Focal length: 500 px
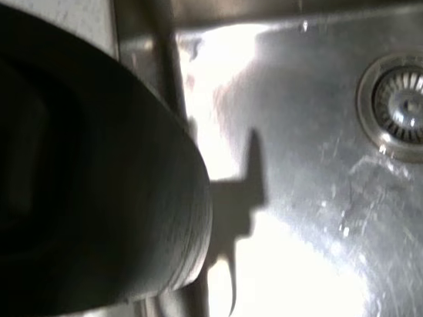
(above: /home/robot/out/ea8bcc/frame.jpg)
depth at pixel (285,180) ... 494 mm.
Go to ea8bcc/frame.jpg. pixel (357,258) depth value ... 478 mm.
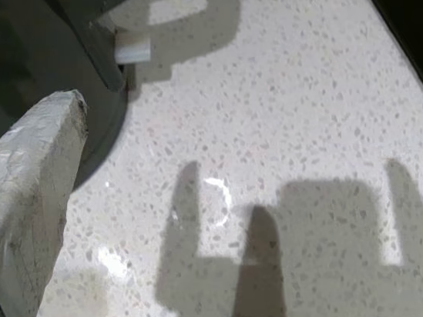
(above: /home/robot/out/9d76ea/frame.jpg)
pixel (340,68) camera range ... 306 mm.
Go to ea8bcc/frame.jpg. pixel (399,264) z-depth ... 476 mm.
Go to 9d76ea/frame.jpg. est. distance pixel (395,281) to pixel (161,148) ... 144 mm.
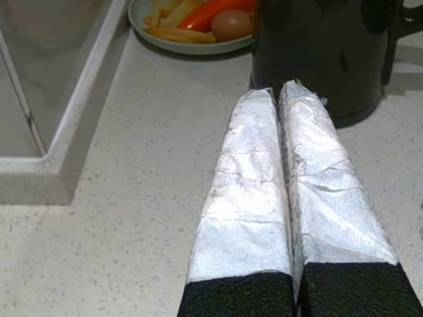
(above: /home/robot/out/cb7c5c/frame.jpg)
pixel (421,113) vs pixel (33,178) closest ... Pixel (33,178).
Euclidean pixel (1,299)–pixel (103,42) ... 294 mm.
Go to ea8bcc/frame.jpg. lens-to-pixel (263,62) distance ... 513 mm.
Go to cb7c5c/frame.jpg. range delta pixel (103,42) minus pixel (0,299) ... 176 mm.
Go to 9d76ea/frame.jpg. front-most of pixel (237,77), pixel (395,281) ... Pixel (395,281).
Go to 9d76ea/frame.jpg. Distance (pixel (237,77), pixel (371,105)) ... 83 mm.
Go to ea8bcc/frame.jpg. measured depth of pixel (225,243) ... 484 mm.
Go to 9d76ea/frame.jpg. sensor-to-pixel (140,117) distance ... 303 mm.
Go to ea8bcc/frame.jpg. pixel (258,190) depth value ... 492 mm.
